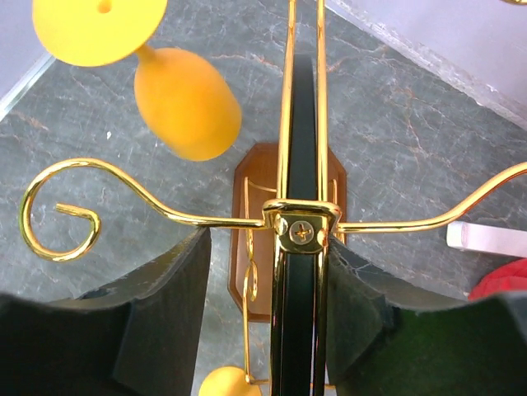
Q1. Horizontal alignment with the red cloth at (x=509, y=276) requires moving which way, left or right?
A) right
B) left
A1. A) right

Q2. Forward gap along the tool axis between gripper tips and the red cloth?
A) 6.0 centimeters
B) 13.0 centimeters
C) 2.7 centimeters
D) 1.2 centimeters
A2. A) 6.0 centimeters

